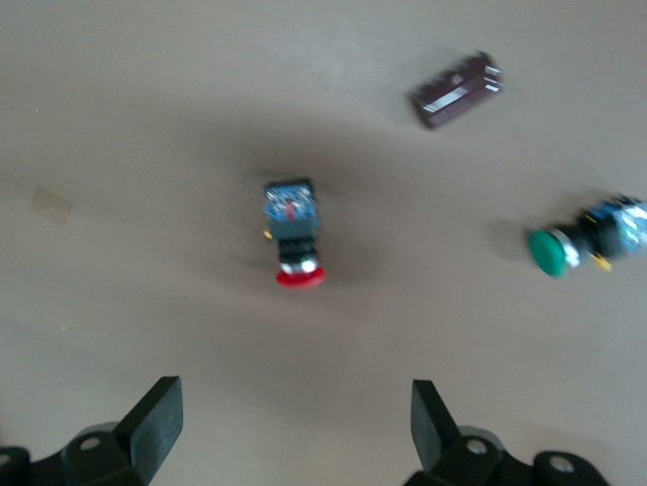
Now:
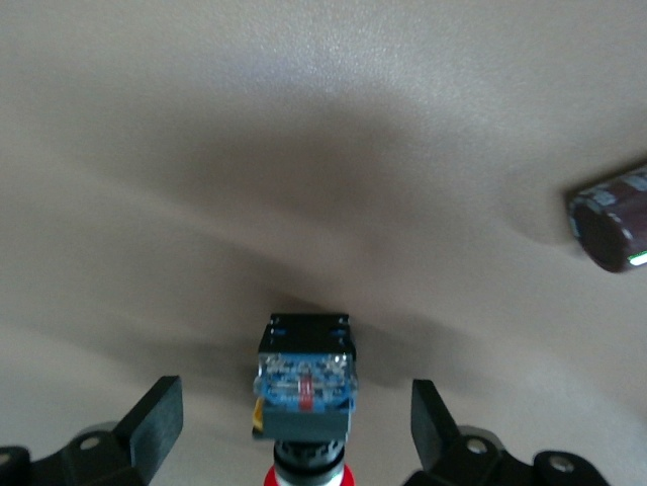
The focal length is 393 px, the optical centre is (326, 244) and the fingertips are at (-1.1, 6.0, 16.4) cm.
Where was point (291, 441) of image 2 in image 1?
[286, 240]
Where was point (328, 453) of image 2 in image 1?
[304, 244]
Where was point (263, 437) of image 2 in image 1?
[271, 239]
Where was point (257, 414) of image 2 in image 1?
[267, 229]
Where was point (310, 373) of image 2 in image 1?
[290, 198]
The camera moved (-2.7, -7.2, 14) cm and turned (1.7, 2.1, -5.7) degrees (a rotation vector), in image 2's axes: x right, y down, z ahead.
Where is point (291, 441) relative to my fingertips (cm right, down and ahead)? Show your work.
Match in image 1: (286, 240)
Lens distortion: small
Without the rotation = (286, 240) rotated by (-1.7, -2.1, 5.7) degrees = (271, 247)
Shift in y = 247 - 441 = -194 px
Pixels from centre = 247 - 244 = 3 px
Depth = (focal length * move down - pixels from centre * move ahead) / shift = (393 * (-7.2) - 3 * 14) / (-194) = (-2829.6 - 42) / (-194) = -2871.6 / (-194) = 14.8 cm
Right of the camera = (x - centre x) * depth / focal length = (291 - 326) * 14.8 / 393 = -1.3 cm
Down from the camera = (y - centre y) * depth / focal length = (441 - 244) * 14.8 / 393 = 7.4 cm
Offset = (right, down, depth) - fingertips = (-1.3, 7.4, 14.8) - (-1.1, 6.0, 16.4) = (-0.2, 1.4, -1.6) cm
If I closed now, would that point be between the fingertips? maybe
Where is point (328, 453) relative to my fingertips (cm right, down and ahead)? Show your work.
Match in image 1: (304, 244)
Lens distortion: small
Without the rotation = (304, 244) rotated by (-1.7, -2.1, 5.7) degrees = (289, 253)
Shift in y = 253 - 453 = -200 px
Pixels from centre = 253 - 244 = 9 px
Depth = (focal length * move down - pixels from centre * move ahead) / shift = (393 * (-7.2) - 9 * 14) / (-200) = (-2829.6 - 126) / (-200) = -2955.6 / (-200) = 14.8 cm
Right of the camera = (x - centre x) * depth / focal length = (328 - 326) * 14.8 / 393 = 0.1 cm
Down from the camera = (y - centre y) * depth / focal length = (453 - 244) * 14.8 / 393 = 7.9 cm
Offset = (right, down, depth) - fingertips = (0.1, 7.9, 14.8) - (-1.1, 6.0, 16.4) = (1.2, 1.9, -1.6) cm
If I closed now, would that point be between the fingertips? maybe
